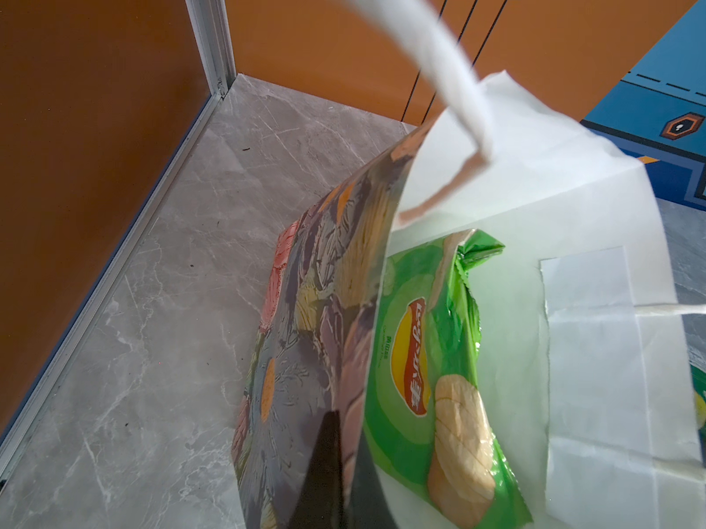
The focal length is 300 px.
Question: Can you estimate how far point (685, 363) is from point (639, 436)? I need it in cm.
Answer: It comes to 4.7 centimeters.

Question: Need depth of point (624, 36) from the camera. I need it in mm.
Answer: 396 millimeters or so.

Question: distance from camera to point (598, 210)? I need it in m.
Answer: I'd estimate 0.184 meters.

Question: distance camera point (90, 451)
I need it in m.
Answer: Roughly 0.281 meters.

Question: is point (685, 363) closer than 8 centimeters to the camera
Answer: No.

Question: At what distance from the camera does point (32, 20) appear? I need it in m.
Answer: 0.235 meters from the camera.

